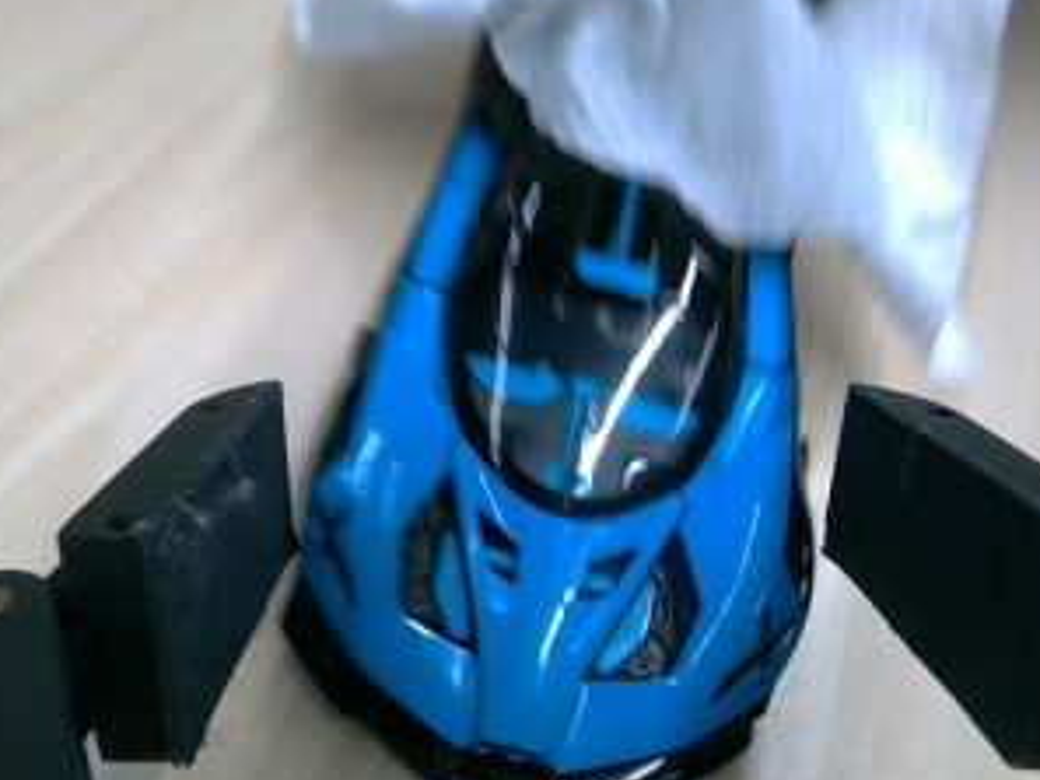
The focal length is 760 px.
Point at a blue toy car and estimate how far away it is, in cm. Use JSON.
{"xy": [548, 610], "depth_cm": 8.2}
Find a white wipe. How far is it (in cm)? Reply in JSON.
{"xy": [800, 110], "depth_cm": 10.5}
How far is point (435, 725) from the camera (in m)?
0.080
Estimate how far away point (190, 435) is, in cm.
7.6
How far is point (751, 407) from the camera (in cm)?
9.5
